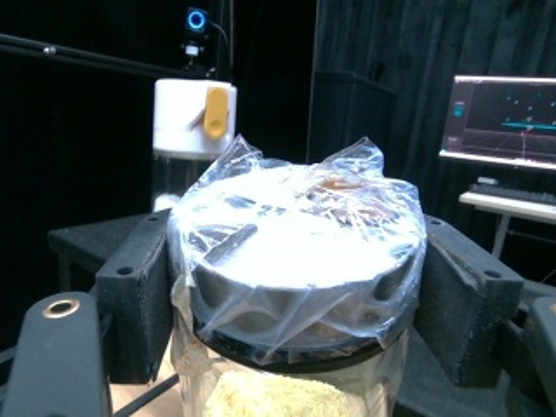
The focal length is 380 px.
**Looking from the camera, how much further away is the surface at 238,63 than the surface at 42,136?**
The surface at 238,63 is 0.49 meters farther back.

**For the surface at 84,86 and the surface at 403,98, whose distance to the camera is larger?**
The surface at 403,98 is more distant.

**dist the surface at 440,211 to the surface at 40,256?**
It's about 1.80 meters.

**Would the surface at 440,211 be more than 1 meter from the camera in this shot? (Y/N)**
Y

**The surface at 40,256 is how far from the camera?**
I'd estimate 1.11 meters.

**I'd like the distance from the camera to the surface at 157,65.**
The surface at 157,65 sits about 1.32 meters away.

